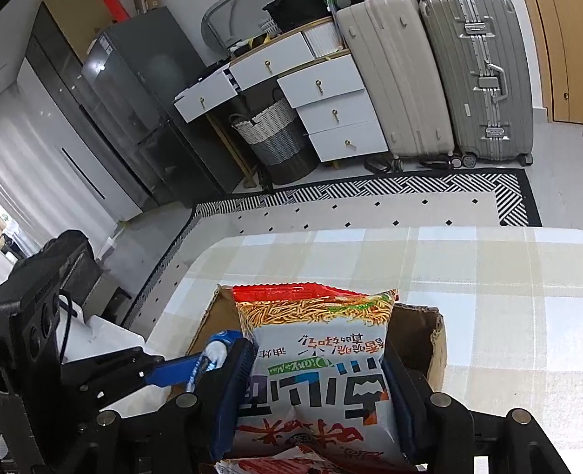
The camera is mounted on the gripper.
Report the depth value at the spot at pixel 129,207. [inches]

Depth: 115.9 in.

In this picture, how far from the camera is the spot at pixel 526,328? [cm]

Somewhere near 19.7 cm.

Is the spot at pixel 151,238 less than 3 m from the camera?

yes

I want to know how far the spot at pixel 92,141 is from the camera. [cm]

The depth is 226.3 cm.

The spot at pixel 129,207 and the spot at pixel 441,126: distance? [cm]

About 315.3 cm apart.

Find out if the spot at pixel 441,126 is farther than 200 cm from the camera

no

